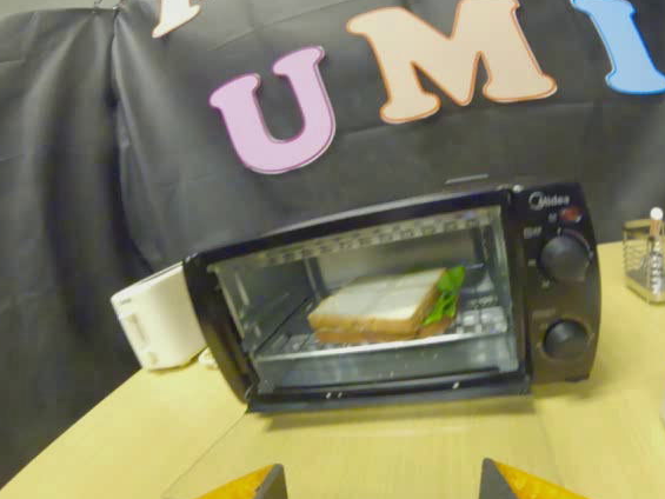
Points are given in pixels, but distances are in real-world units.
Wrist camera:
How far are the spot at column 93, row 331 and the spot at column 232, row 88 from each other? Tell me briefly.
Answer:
I'd say 757 mm.
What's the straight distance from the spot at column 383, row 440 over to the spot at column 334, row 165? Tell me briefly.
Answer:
663 mm
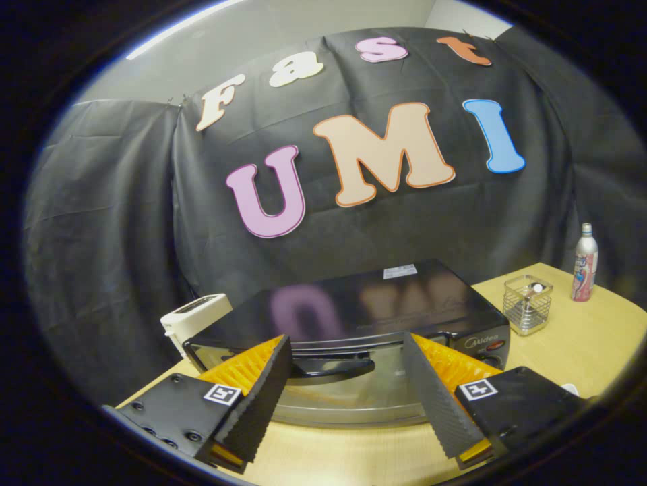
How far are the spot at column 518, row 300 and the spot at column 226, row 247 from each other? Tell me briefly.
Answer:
I'd say 906 mm.
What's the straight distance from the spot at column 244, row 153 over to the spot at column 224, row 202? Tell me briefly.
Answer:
219 mm
